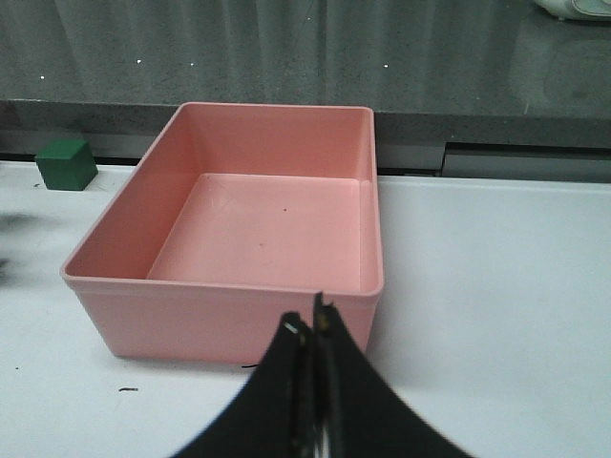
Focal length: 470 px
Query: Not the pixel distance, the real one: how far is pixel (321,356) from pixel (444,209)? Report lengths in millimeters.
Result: 521 mm.
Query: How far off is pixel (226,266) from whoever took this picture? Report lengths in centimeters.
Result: 50.4 cm.
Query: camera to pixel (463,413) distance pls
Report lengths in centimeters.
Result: 37.5 cm.
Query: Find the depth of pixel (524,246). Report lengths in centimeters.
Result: 52.9 cm.
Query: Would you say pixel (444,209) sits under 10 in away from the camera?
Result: No.
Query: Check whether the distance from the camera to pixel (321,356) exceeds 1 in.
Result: Yes.
